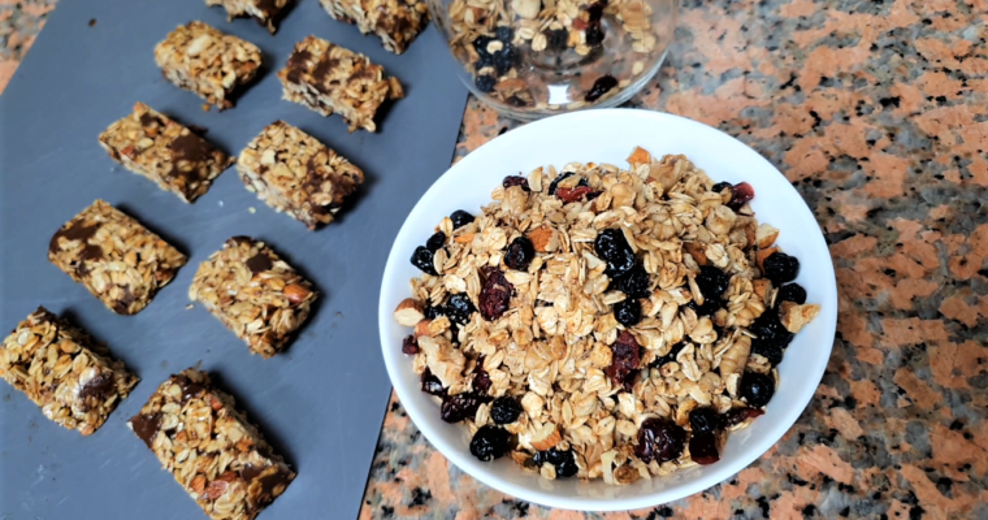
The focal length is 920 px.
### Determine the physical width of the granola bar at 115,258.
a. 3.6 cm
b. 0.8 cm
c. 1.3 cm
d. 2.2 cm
a. 3.6 cm

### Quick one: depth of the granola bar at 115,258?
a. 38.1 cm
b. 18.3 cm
a. 38.1 cm

